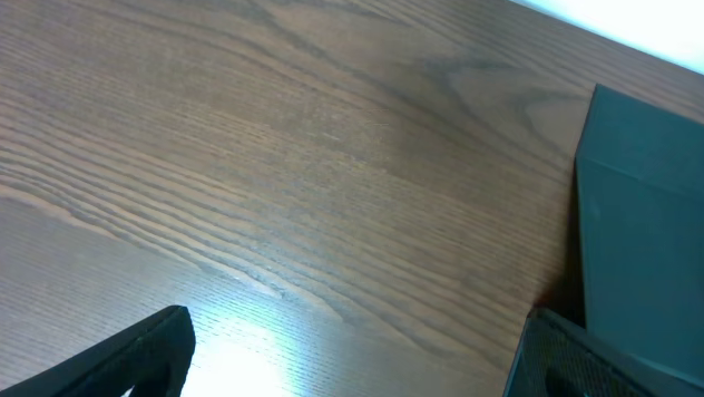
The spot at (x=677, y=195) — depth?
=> 35.3 centimetres.
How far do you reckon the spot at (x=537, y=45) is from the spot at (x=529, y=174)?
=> 13.4 centimetres.
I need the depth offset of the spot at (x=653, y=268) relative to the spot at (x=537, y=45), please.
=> -6.1 centimetres.
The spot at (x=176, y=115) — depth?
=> 33.8 centimetres.
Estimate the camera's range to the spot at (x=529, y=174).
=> 34.9 centimetres.
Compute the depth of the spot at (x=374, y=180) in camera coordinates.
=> 34.1 centimetres.
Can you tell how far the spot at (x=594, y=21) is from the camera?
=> 36.5 centimetres.
